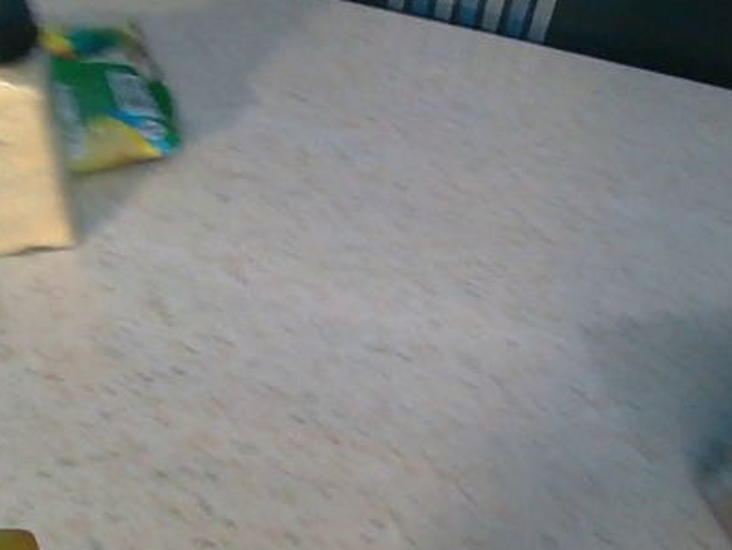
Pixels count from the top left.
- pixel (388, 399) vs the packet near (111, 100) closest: pixel (388, 399)
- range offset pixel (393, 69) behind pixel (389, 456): 8.3 in
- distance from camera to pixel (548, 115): 18.6 in
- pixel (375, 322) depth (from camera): 12.8 in
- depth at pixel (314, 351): 12.1 in
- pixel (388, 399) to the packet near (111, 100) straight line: 8.3 in
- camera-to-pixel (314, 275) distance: 13.4 in
